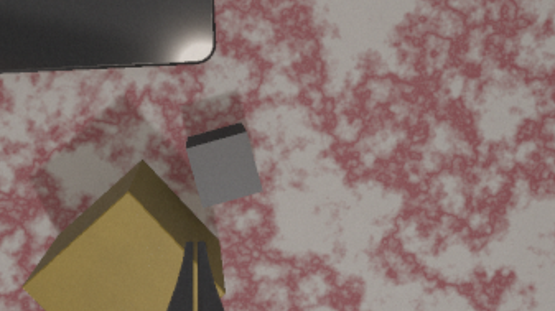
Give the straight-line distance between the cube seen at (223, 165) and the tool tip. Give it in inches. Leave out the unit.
4.7
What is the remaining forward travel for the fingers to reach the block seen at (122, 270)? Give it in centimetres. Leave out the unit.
8.7
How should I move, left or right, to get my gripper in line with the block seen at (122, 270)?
left
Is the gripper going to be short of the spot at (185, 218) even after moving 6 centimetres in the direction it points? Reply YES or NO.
YES
